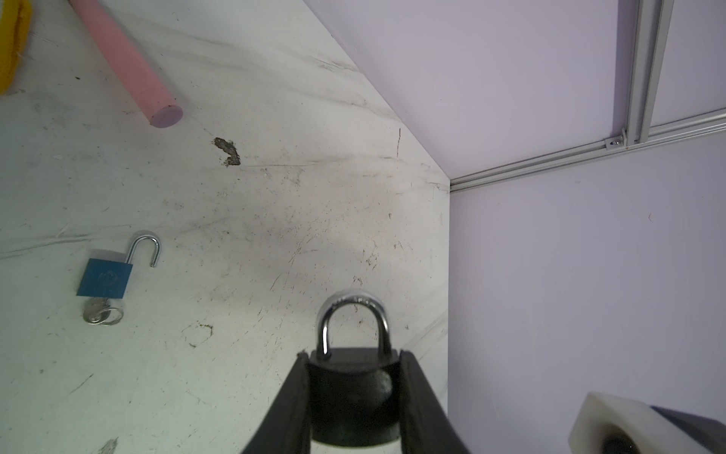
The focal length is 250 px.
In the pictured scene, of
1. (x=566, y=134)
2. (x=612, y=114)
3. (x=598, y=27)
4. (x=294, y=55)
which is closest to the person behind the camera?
(x=294, y=55)

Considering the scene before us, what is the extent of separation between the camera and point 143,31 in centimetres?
22.8

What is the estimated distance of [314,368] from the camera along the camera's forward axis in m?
0.085

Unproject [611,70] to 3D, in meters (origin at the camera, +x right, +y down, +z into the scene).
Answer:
(0.440, -0.247, 0.439)

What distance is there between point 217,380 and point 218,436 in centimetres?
4.5

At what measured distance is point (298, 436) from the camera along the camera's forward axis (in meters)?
0.069

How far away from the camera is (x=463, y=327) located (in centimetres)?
66.3

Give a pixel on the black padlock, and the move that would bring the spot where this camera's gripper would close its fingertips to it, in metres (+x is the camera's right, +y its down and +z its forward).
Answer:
[352,396], offset (-0.001, 0.001, -0.013)

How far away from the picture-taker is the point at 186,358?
221 mm

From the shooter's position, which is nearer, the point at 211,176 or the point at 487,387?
the point at 211,176

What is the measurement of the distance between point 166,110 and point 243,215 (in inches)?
4.28

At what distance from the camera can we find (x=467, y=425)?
594 mm

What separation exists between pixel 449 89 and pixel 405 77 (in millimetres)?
93

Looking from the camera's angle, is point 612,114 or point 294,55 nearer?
point 294,55

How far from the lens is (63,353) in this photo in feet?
0.558

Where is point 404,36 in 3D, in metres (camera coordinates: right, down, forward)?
(0.081, -0.297, 0.434)

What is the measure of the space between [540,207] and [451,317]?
34.4 cm

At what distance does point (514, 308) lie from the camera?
60.4 centimetres
